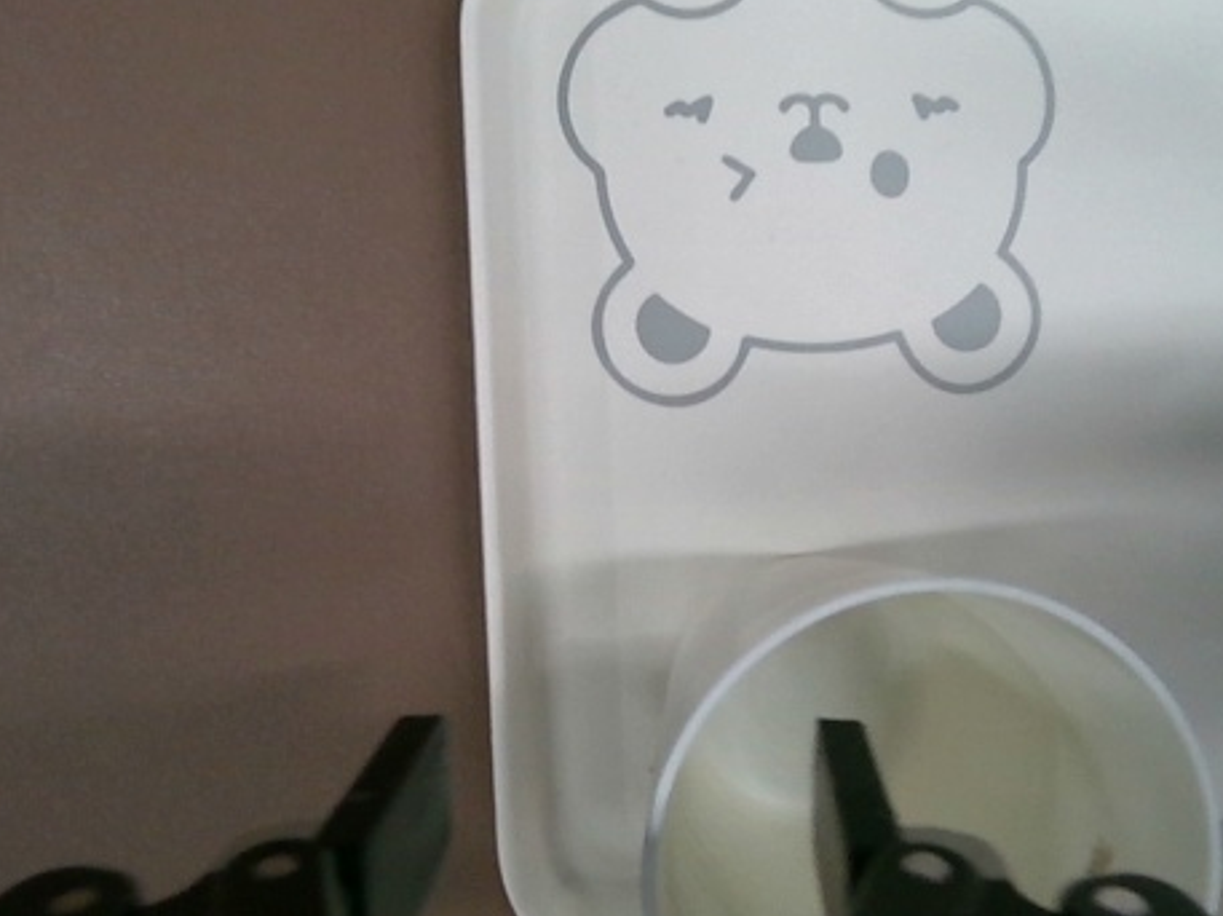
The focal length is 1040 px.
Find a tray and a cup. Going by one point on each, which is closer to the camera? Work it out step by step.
Tray: pixel (1063, 234), depth ≈ 21.7 cm
Cup: pixel (1026, 735), depth ≈ 18.8 cm
Compare the depths: 18.8 < 21.7
Answer: cup
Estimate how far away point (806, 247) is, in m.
0.212
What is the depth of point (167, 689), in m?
0.203
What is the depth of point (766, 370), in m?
0.211
